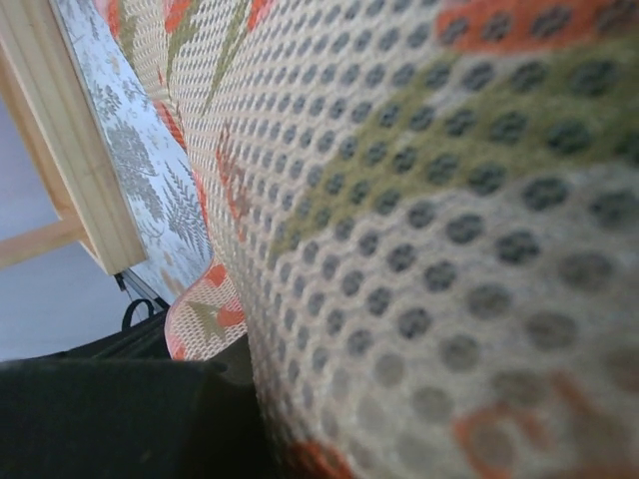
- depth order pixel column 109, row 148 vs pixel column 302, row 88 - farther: pixel column 109, row 148
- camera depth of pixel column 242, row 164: 8.1 centimeters
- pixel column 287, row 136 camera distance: 6.7 centimeters
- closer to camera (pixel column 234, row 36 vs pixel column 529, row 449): pixel column 529, row 449
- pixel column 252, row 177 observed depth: 7.6 centimeters
